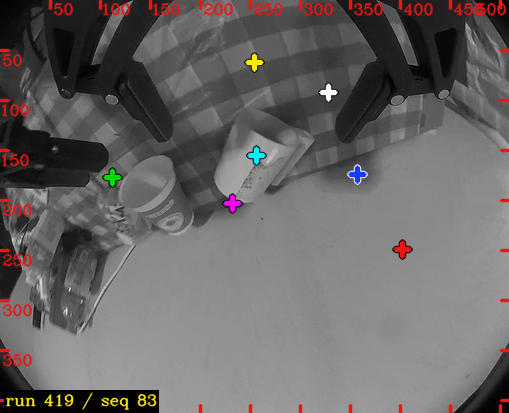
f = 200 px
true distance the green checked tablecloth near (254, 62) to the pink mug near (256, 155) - 4 inches
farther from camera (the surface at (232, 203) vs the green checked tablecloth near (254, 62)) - the surface at (232, 203)
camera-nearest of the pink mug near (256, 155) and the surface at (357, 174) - the pink mug near (256, 155)
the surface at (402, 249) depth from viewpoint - 7 inches
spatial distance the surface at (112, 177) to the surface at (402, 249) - 17 inches
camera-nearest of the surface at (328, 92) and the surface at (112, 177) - the surface at (328, 92)
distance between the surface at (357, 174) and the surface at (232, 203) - 9 inches
